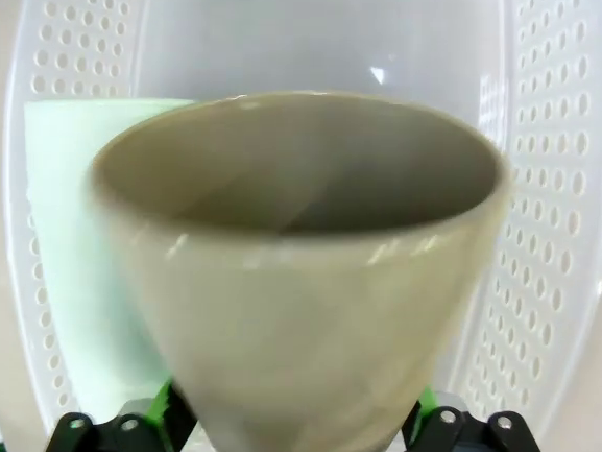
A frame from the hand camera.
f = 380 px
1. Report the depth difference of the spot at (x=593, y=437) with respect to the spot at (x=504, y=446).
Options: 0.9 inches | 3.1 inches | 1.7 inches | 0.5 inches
3.1 inches
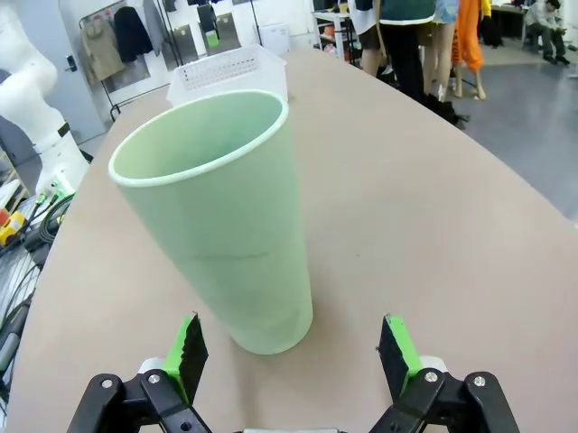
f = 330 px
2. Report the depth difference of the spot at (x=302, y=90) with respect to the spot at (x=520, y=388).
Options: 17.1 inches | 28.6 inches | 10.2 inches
17.1 inches
